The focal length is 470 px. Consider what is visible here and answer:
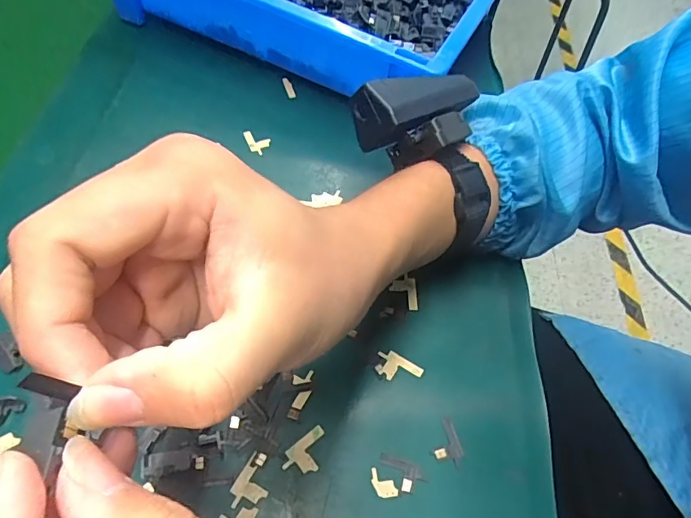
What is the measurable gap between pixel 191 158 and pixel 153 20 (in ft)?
1.136

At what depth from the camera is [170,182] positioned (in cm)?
13.7

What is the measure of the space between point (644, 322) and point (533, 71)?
3.672 ft

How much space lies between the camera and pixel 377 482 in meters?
0.242

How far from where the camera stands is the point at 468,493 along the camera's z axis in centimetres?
24.1

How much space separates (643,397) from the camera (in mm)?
404

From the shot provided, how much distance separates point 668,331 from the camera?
109.3 cm

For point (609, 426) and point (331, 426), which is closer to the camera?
point (331, 426)

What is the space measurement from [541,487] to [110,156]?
0.350 metres

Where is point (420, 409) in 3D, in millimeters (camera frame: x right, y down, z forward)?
(41, 83, 262)

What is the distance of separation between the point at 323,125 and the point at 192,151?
0.818 feet

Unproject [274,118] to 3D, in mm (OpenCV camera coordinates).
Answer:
(-57, -112, 379)

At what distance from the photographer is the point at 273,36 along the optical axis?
1.181 feet

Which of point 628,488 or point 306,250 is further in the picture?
point 628,488

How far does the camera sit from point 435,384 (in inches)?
10.65

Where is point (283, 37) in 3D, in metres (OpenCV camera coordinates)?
(-0.047, -0.166, 0.357)

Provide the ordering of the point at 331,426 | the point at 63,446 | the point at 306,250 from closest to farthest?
the point at 63,446, the point at 306,250, the point at 331,426

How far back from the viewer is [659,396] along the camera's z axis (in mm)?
402

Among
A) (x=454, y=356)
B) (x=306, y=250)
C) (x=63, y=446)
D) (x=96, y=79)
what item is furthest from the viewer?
(x=96, y=79)

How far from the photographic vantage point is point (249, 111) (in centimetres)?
37.9

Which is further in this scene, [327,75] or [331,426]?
[327,75]

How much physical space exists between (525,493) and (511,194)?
16.1cm

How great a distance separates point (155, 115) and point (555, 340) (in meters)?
0.399
